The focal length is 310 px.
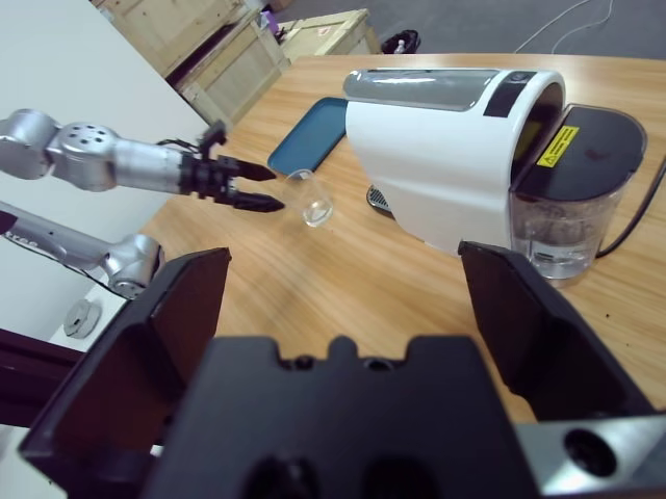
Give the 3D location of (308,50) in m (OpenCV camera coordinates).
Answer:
(-0.151, -0.973, 1.399)

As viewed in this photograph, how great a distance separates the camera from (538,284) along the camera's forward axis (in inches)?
3.20

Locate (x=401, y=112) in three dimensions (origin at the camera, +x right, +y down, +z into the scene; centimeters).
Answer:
(5.7, -14.5, 29.5)

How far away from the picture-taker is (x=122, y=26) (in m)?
0.845

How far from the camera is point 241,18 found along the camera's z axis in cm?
106.1

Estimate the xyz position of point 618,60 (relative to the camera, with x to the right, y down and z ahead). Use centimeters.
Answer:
(43.2, -31.8, 46.2)

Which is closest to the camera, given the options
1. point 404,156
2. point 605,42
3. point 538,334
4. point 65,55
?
point 538,334

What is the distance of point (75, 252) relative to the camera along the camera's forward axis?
0.526 meters

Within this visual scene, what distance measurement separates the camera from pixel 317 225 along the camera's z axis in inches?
23.18

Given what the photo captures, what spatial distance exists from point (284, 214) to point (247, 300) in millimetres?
198

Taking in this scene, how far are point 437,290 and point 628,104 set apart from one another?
0.379 meters

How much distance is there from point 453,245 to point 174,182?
1.350ft

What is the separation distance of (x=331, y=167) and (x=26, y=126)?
1.562ft

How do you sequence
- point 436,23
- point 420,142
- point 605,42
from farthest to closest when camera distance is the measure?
point 436,23
point 605,42
point 420,142

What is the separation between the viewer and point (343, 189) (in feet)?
1.985

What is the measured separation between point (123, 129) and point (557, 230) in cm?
102.2

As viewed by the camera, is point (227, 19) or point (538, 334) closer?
point (538, 334)

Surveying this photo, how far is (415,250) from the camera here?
468 mm

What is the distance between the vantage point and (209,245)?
0.719 metres

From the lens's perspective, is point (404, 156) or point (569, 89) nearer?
point (404, 156)

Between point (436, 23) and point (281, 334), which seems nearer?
point (281, 334)

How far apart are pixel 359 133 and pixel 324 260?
24.7cm

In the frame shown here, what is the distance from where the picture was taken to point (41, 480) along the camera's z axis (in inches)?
23.63
